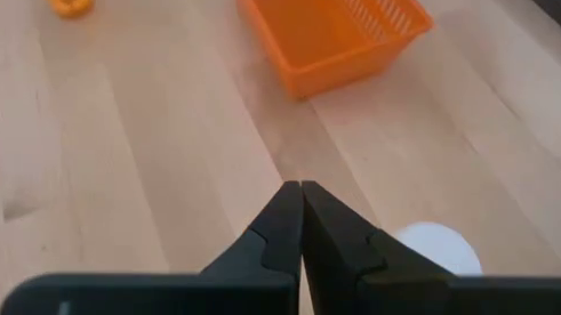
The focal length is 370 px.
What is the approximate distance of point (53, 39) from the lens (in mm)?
306

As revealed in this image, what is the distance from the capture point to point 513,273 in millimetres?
249

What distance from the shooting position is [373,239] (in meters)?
0.071

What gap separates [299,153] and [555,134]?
7.79 inches

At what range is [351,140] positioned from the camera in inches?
11.06

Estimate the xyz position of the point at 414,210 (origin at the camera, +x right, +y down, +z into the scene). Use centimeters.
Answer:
(9.1, 3.6, 26.2)

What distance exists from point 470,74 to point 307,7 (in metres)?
0.150

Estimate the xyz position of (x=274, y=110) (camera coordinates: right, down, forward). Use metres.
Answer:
(-0.005, -0.037, 0.288)

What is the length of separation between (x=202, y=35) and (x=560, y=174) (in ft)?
0.974

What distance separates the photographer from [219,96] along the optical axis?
0.954ft

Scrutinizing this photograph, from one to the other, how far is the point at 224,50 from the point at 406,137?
163 mm

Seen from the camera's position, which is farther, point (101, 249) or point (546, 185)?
point (546, 185)

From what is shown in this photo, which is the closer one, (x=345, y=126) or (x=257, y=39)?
(x=345, y=126)

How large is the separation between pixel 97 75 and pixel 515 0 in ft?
1.253

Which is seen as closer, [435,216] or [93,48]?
[435,216]

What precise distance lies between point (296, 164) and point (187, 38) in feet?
0.486

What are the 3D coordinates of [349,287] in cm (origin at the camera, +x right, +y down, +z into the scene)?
(1.1, 2.1, 6.2)

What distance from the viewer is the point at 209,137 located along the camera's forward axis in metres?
0.276

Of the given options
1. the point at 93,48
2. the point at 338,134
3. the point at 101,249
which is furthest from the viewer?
the point at 93,48

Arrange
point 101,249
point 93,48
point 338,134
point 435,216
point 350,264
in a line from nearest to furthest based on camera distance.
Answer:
point 350,264 → point 101,249 → point 435,216 → point 338,134 → point 93,48

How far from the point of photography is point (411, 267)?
6.2 cm

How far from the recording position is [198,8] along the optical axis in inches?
12.89

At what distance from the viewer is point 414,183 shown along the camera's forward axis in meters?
0.270
